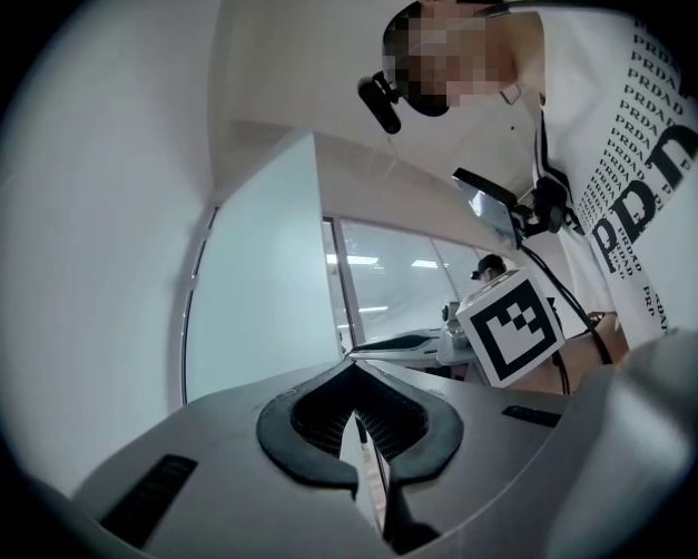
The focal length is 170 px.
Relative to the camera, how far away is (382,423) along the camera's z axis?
0.07m

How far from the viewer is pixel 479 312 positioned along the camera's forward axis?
0.315ft

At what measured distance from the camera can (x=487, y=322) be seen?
93 millimetres

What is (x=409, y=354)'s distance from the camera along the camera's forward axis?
14.0 centimetres

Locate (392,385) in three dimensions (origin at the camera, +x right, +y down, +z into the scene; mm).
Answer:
(20, 50, 69)

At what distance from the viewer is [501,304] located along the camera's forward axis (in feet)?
0.29

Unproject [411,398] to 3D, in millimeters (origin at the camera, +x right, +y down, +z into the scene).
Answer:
(25, 49, 58)

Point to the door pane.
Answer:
(259,294)

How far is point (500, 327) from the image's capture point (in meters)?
0.09

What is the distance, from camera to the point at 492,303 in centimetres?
9.1

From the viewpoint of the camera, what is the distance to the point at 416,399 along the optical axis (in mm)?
57
